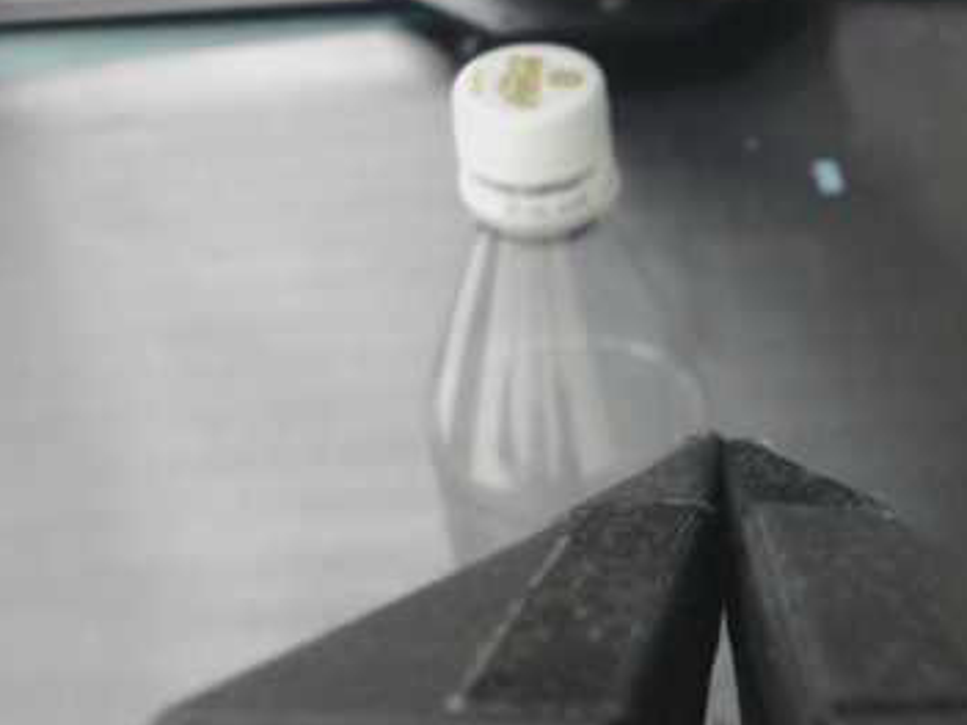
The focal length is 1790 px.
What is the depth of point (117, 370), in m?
0.621
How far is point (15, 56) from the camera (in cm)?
80.8
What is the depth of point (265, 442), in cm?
58.5
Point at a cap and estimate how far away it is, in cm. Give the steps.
Location: (538, 177)
Edges: (520, 45), (546, 236)
Apparent span = sqrt((546 - 520)^2 + (236 - 45)^2) = 193 px
True span ≈ 4.0 cm
Distance = focal length * true span / apparent span = 1790 * 4.0 / 193 = 37.1 cm
